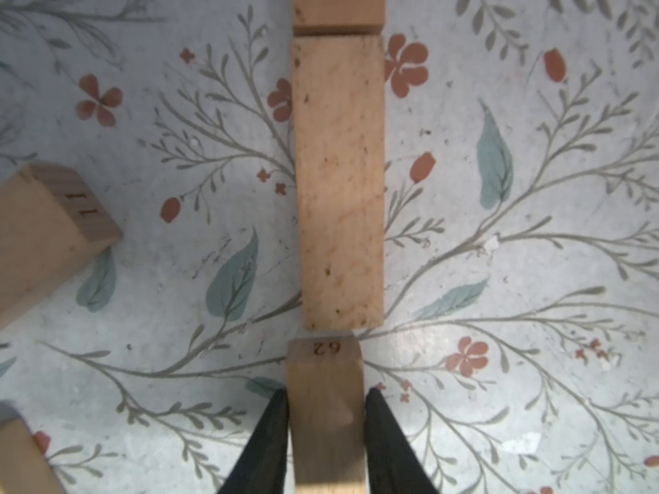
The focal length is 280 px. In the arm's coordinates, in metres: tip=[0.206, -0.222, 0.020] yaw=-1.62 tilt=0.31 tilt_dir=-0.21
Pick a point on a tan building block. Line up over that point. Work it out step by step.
Tan building block: pixel (325, 419)
Where the gripper would land: (325, 402)
Gap right in the image ≈ 0.000 m
Gap up in the image ≈ 0.004 m
Image right, in the arm's axes = (cos(yaw), sin(yaw)) = (cos(-1.62), sin(-1.62)) = (-0.049, -0.999)
Image up, in the arm's axes = (-sin(yaw), cos(yaw)) = (0.999, -0.049)
Move = gap right × image right + gap up × image up = 0.000 × (-0.049, -0.999) + 0.004 × (0.999, -0.049) = (0.004, 0.000) m
New position = tip + move = (0.206, -0.222) + (0.004, 0.000) = (0.210, -0.222) m
Distance to move = √(0.004² + 0.000²) = 0.004 m
Lined up before moving (within 0.02 m)? 0.004 < 0.02, so yes
